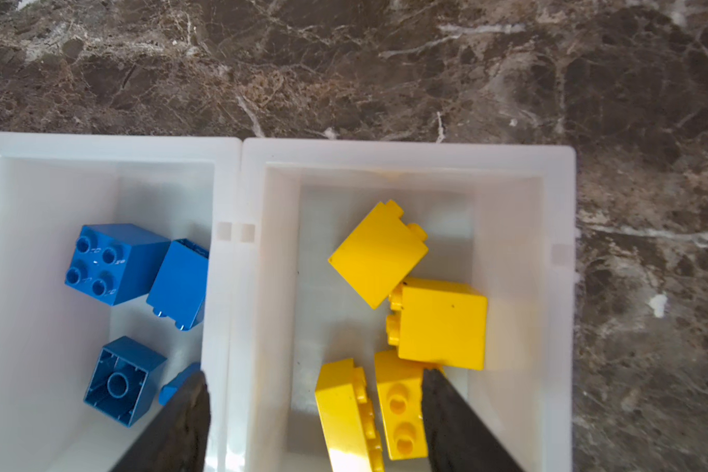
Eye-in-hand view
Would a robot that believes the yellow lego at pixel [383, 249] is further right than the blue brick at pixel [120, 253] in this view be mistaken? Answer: no
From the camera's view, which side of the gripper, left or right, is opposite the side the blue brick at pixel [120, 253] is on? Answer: right
